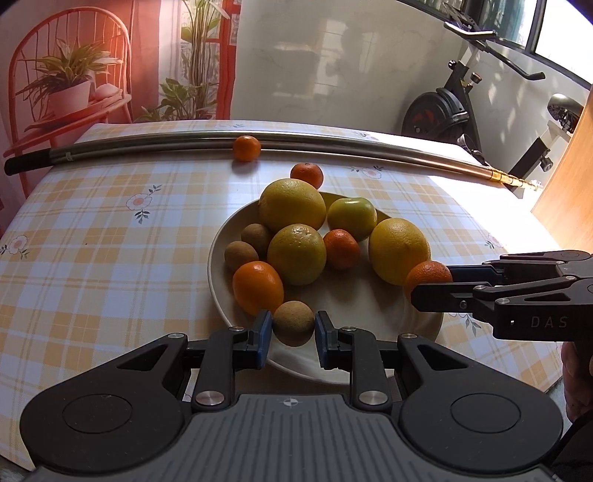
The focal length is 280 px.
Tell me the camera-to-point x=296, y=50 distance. approximately 1119 millimeters
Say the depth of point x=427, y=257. approximately 209 millimeters
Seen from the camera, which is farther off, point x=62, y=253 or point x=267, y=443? point x=62, y=253
